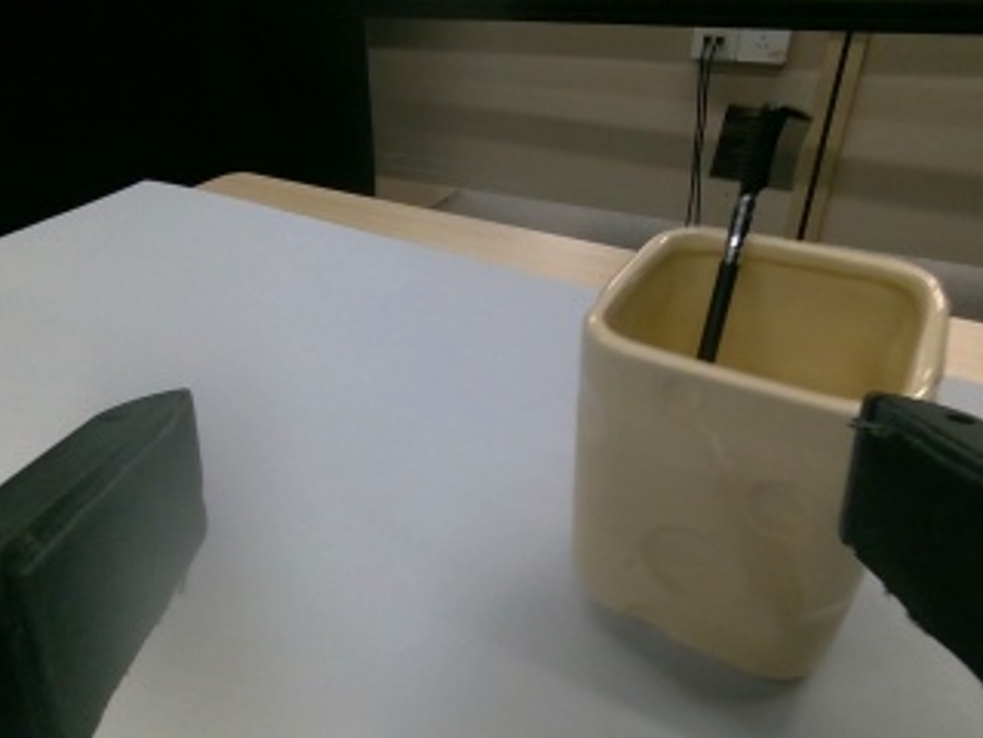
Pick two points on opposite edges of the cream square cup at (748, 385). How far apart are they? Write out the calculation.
True span ≈ 12.5 cm
Edge pixels: (653, 624), (805, 244)
Span in the image = √((805 - 653)² + (624 - 244)²) = 409 px
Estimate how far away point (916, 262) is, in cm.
128.3
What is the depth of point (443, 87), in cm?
157.6
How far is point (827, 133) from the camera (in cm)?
123.7
